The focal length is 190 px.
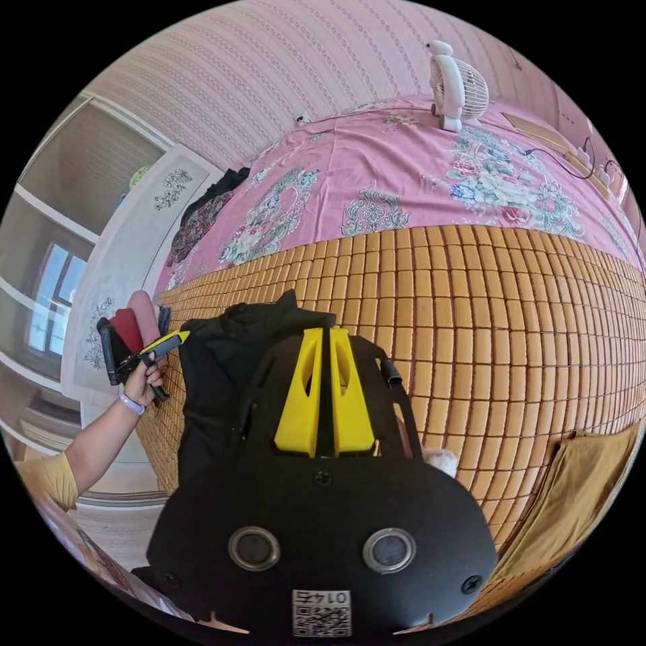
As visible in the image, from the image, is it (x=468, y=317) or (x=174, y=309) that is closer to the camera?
(x=468, y=317)

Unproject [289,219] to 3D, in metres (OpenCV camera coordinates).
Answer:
(-0.078, -0.244, 0.373)

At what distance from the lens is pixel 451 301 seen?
186 millimetres

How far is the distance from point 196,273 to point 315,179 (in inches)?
18.86

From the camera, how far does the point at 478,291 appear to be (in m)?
0.172

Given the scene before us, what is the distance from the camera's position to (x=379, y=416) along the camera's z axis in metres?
0.066

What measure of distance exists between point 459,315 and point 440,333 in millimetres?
30

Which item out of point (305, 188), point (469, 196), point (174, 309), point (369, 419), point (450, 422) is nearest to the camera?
point (369, 419)

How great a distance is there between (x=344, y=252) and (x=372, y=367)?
0.763ft

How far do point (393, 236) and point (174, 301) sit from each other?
761 millimetres

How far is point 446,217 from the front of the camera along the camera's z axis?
21.2 cm

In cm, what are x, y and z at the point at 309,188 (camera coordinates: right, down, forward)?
(-3.6, -34.4, 38.4)

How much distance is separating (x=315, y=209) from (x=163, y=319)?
62.7 centimetres

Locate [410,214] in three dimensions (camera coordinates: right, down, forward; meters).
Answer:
(0.131, -0.176, 0.240)

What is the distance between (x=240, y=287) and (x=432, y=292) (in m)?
0.359

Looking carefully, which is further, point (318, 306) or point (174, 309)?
point (174, 309)

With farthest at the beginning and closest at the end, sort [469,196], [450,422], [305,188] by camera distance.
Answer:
[305,188], [469,196], [450,422]

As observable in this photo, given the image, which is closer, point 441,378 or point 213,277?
point 441,378

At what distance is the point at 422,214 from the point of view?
23.0cm

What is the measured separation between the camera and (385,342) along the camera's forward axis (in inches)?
8.27

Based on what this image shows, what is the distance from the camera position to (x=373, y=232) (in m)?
0.262

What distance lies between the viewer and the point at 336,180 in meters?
0.348

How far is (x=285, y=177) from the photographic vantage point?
471 millimetres
